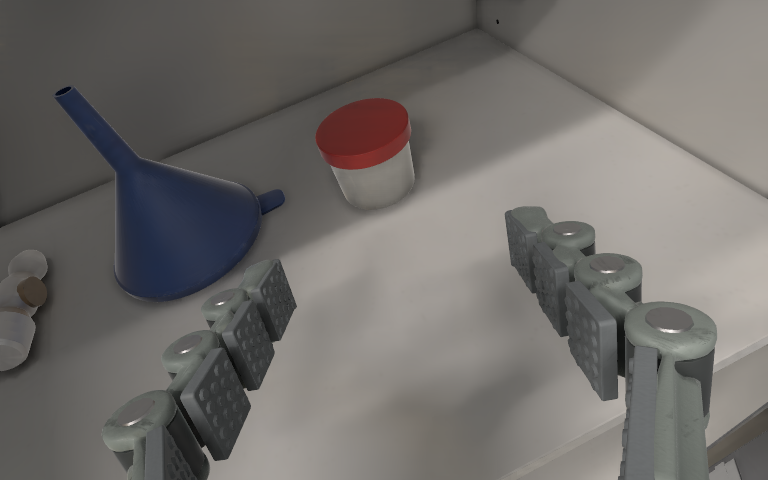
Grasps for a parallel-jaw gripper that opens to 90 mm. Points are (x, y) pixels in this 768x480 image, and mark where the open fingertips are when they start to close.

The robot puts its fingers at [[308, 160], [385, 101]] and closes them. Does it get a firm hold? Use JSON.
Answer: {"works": false, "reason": "slips"}

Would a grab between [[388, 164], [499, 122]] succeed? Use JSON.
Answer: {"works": false, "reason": "finger_hits_object"}

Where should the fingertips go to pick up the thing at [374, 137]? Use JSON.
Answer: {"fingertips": [[314, 179], [429, 143]]}

